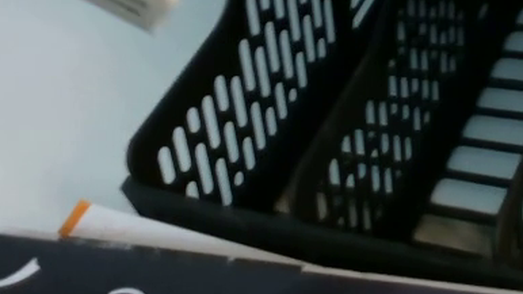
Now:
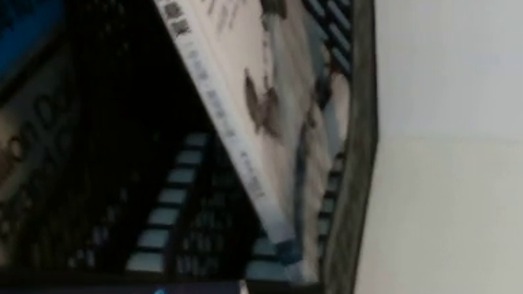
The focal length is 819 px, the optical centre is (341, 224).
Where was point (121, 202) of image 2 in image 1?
[432, 107]
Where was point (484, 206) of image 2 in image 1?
out of view
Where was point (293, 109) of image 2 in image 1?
out of view
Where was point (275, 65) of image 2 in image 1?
out of view
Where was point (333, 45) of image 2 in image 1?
out of view
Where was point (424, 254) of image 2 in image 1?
out of view
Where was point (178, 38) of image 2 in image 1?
out of view
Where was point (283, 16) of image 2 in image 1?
out of view
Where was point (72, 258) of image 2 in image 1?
[366, 191]
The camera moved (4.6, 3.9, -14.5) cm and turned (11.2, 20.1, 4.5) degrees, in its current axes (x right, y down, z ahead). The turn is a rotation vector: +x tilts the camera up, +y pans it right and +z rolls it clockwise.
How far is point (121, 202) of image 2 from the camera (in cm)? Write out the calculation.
In image 1: (432, 107)
Lens distortion: small
Without the rotation = (432, 107) rotated by (-11.2, -20.1, -4.5) degrees = (137, 273)
Disparity in y = 273 − 202 = 71 px
Pixels from centre = 273 − 224 = 49 px
Depth = (focal length × move down − pixels from centre × move ahead) ÷ disparity = (819 × 3.9 − 49 × (-14.5)) ÷ 71 = (3194.1 − (-710.5)) ÷ 71 = 3904.6 ÷ 71 = 55.0 cm
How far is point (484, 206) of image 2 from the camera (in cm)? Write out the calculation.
In image 1: out of view, so can't triangulate
Depth ≈ 57.4 cm
